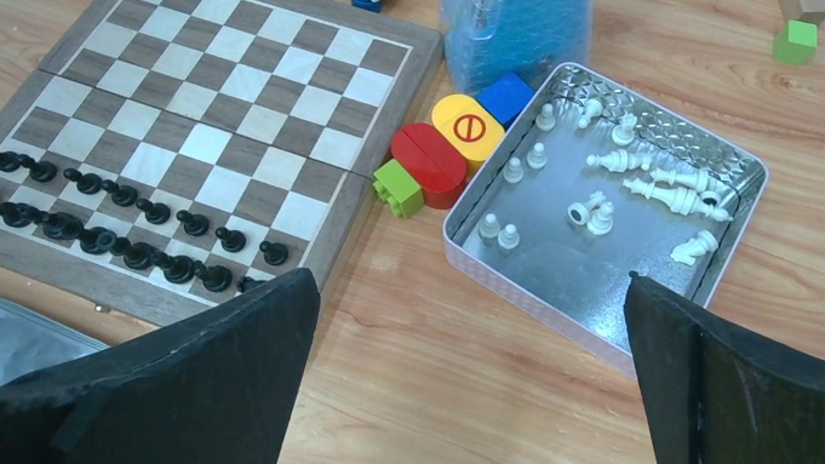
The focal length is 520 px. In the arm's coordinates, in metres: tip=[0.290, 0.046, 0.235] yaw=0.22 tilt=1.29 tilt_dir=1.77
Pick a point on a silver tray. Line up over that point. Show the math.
Silver tray: pixel (551, 265)
Spot straight below the gripper: (471, 376)
Offset right in the image ≈ 0.057 m
Offset up in the image ≈ 0.076 m
Image right, in the arm's axes = (cos(yaw), sin(yaw)) = (cos(0.22), sin(0.22)) = (0.976, 0.218)
Image up, in the arm's axes = (-sin(yaw), cos(yaw)) = (-0.218, 0.976)
Move = offset right × image right + offset up × image up = 0.057 × (0.976, 0.218) + 0.076 × (-0.218, 0.976) = (0.039, 0.087) m
Goal = tip + move = (0.290, 0.046) + (0.039, 0.087) = (0.329, 0.133) m
Length of the move = √(0.039² + 0.087²) = 0.095 m
Lined up before the move (within 0.02 m)? 0.095 ≥ 0.02, so no
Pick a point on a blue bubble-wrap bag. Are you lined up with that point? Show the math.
Blue bubble-wrap bag: pixel (515, 5)
Spot straight below the gripper: (471, 376)
Offset right in the image ≈ 0.027 m
Offset up in the image ≈ 0.232 m
Image right, in the arm's axes = (cos(yaw), sin(yaw)) = (cos(0.22), sin(0.22)) = (0.976, 0.218)
Image up, in the arm's axes = (-sin(yaw), cos(yaw)) = (-0.218, 0.976)
Move = offset right × image right + offset up × image up = 0.027 × (0.976, 0.218) + 0.232 × (-0.218, 0.976) = (-0.024, 0.232) m
Goal = tip + move = (0.290, 0.046) + (-0.024, 0.232) = (0.266, 0.278) m
Length of the move = √((-0.024)² + 0.232²) = 0.233 m
Lined up (within 0.02 m)? 0.233 ≥ 0.02, so no
